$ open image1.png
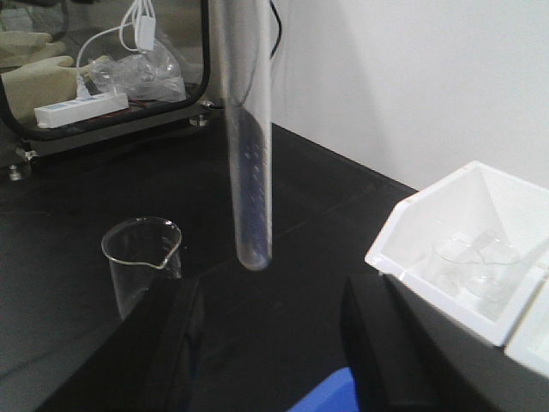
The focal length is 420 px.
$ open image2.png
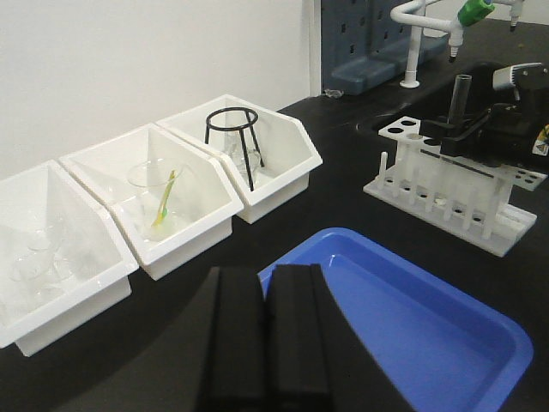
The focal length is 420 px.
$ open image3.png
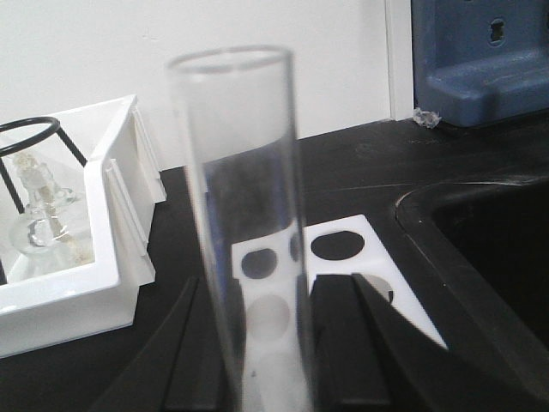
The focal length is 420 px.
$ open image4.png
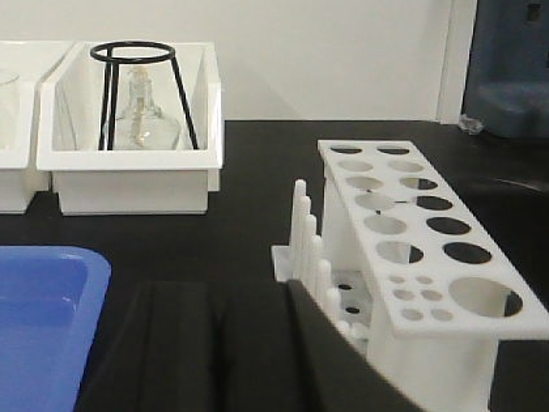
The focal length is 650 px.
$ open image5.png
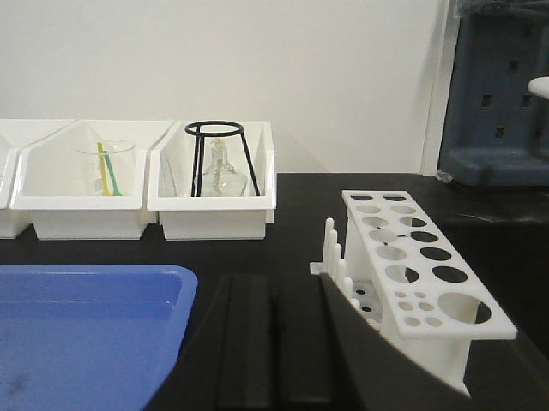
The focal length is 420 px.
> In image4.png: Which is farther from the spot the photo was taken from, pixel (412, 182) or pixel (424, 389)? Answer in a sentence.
The farther one is pixel (412, 182).
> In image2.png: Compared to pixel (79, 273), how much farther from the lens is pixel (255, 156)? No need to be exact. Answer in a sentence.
The gap is 16 centimeters.
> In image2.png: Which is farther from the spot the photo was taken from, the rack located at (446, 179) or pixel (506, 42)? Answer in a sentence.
The more distant is pixel (506, 42).
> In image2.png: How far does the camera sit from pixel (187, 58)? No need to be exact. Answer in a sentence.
It's about 76 centimeters away.
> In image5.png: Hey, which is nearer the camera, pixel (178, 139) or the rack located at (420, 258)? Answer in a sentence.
The rack located at (420, 258) is in front.
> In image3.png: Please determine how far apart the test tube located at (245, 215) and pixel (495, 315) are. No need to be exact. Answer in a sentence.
That's roughly 23 centimeters.
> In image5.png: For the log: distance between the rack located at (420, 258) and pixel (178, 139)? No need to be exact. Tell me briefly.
Around 43 centimeters.
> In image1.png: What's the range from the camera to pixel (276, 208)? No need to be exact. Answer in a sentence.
It's roughly 69 centimeters from the lens.
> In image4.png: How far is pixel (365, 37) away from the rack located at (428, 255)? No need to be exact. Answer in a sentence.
The distance is about 52 centimeters.
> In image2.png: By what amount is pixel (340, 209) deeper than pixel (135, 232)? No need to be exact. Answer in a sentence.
I'd say 15 centimeters.
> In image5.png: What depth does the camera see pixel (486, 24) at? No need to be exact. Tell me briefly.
About 69 centimeters from the camera.
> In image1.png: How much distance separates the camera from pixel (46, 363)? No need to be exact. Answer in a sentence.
Its depth is about 42 centimeters.
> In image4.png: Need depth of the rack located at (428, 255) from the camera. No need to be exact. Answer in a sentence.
I'd say 33 centimeters.
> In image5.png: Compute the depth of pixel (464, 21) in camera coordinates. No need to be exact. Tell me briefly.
Somewhere near 69 centimeters.
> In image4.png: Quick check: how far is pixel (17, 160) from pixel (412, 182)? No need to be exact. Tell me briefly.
Approximately 31 centimeters.
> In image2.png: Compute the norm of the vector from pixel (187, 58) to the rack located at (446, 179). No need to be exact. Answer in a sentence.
That's roughly 48 centimeters.
